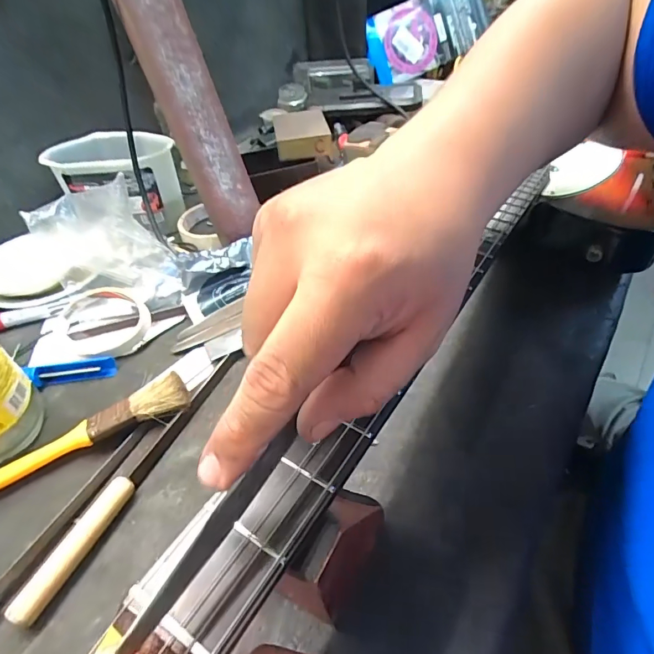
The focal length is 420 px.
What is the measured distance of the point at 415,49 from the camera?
0.736m

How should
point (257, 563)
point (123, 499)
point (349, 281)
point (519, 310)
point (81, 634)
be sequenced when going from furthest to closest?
point (519, 310) → point (123, 499) → point (81, 634) → point (257, 563) → point (349, 281)

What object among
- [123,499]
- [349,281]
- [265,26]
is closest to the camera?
[349,281]

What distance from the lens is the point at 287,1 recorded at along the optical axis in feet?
1.963

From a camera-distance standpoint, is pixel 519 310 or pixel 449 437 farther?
pixel 519 310

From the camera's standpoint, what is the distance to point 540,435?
0.328 meters

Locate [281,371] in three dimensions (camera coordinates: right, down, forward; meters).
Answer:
(-0.015, 0.015, 0.140)

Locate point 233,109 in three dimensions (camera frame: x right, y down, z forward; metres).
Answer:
(-0.168, -0.389, 0.759)

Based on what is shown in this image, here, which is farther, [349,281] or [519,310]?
[519,310]

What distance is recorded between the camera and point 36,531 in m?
0.279

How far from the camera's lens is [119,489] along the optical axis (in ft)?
0.948

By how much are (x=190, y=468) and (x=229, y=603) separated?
0.167 m

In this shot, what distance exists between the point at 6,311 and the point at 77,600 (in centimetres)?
29.0

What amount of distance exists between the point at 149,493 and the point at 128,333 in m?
0.165

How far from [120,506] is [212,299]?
19.8 cm

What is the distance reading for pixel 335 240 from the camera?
0.143 m

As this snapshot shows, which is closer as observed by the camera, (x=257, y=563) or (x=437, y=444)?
(x=257, y=563)

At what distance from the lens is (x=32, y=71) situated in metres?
0.436

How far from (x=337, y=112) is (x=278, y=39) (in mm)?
137

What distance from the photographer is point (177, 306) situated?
1.382 ft

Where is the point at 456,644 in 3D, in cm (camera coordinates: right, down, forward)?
(6.9, 16.8, 22.5)

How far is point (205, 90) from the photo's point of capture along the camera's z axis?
0.398m

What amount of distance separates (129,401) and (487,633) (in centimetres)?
28.2
